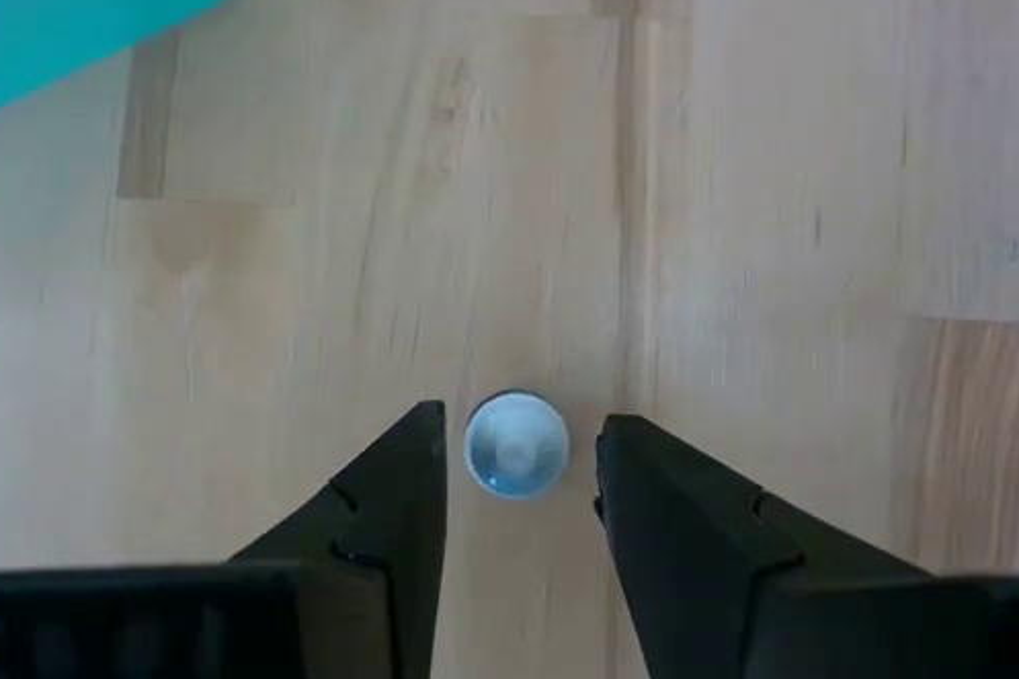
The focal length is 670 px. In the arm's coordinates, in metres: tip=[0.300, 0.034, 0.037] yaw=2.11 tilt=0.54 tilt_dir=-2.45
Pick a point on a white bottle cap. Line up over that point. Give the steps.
White bottle cap: pixel (513, 446)
Going straight down, the gripper lands at: (530, 434)
Gap right in the picture ≈ -0.002 m
Gap up in the picture ≈ -0.002 m
Picture right, in the arm's axes = (cos(yaw), sin(yaw)) = (cos(2.11), sin(2.11)) = (-0.513, 0.858)
Picture up, in the arm's axes = (-sin(yaw), cos(yaw)) = (-0.858, -0.513)
Move = gap right × picture right + gap up × picture up = -0.002 × (-0.513, 0.858) + (-0.002) × (-0.858, -0.513) = (0.003, -0.001) m
Target = tip + move = (0.300, 0.034) + (0.003, -0.001) = (0.303, 0.033) m
Distance to move = √(0.003² + (-0.001)²) = 0.003 m
Lined up before the move (within 0.02 m)? 0.003 < 0.02, so yes
